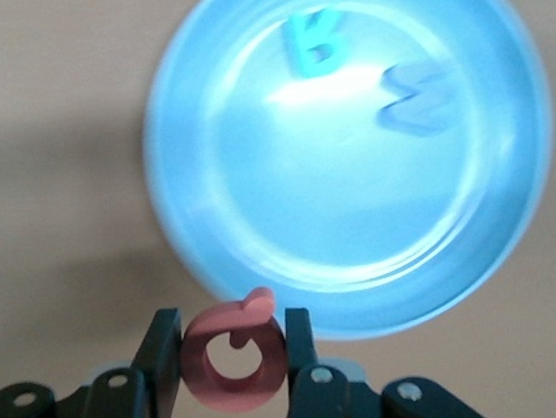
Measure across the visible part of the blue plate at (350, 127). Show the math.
Physical span ≈ 19.6 cm
Edge pixels: (163, 59), (536, 203)
Apparent span = sqrt((536 - 163)^2 + (203 - 59)^2) = 400 px
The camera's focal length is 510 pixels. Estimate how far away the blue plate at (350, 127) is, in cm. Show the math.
Distance = focal length * physical span / apparent span = 510 * 19.6 / 400 = 25.0 cm
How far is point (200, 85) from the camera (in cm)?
24.8
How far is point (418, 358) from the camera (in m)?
0.28
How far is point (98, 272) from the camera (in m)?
0.26
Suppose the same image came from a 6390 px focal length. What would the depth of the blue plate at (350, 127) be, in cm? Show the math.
Distance = focal length * physical span / apparent span = 6390 * 19.6 / 400 = 313.1 cm
